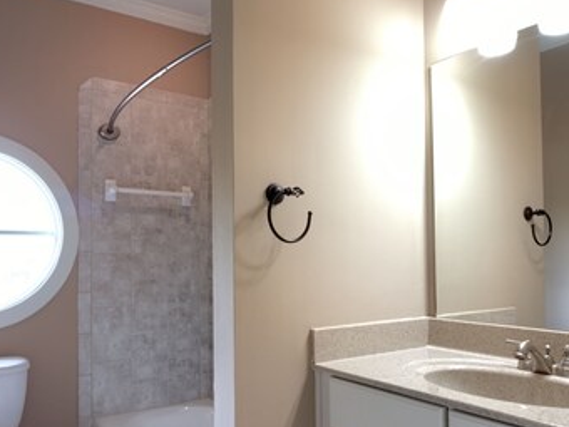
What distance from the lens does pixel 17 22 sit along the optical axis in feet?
8.28

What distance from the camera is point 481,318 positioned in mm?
1807

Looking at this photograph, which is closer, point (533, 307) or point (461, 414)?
point (461, 414)

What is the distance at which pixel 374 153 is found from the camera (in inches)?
71.3

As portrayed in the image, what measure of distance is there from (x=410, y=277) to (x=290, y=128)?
0.77 meters

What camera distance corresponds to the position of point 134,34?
9.62 feet

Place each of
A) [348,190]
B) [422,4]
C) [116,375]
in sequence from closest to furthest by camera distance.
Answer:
1. [348,190]
2. [422,4]
3. [116,375]

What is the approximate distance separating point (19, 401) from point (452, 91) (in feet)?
7.91

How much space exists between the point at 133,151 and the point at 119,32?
28.2 inches

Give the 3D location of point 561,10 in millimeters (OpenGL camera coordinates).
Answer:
(834, 610, -1665)

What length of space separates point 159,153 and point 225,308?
5.80 ft

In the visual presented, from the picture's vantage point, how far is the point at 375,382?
1355 mm

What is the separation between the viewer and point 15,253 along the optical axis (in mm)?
2583

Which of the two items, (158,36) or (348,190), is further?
(158,36)

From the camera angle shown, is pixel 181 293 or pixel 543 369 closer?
pixel 543 369

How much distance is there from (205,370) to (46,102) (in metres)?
1.88

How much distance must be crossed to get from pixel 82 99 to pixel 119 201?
612 millimetres

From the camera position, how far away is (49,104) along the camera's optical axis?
2571 mm

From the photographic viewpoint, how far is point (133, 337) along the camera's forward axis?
271 centimetres

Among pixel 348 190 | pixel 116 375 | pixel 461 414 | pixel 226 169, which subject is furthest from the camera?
pixel 116 375

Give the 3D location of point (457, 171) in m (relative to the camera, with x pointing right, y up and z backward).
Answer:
(0.63, 0.15, -1.92)

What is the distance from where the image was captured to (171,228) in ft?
9.62

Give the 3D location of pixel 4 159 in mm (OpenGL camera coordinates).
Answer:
(-1516, 289, -2422)
